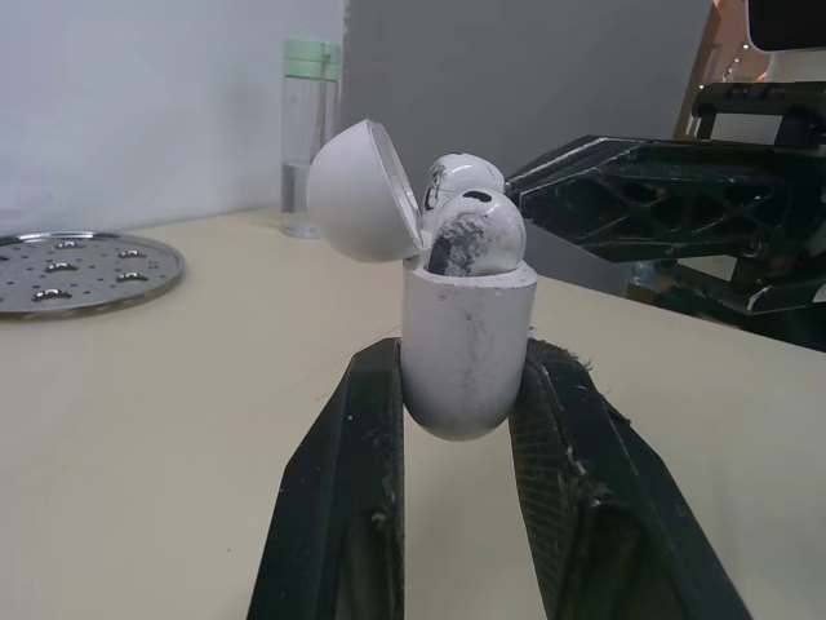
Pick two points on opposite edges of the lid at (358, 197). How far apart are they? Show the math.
True span ≈ 2.1 cm
Opposite edges: (332, 138), (387, 261)
Apparent span = sqrt((387 - 332)^2 + (261 - 138)^2) = 135 px
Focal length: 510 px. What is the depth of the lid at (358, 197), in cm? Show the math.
Depth = focal length * true span / apparent span = 510 * 2.1 / 135 = 7.9 cm
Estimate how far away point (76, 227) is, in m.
0.60
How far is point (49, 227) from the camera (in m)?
0.58
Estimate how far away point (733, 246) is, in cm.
12.8
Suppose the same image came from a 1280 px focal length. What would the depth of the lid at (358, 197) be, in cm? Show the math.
Depth = focal length * true span / apparent span = 1280 * 2.1 / 135 = 19.9 cm
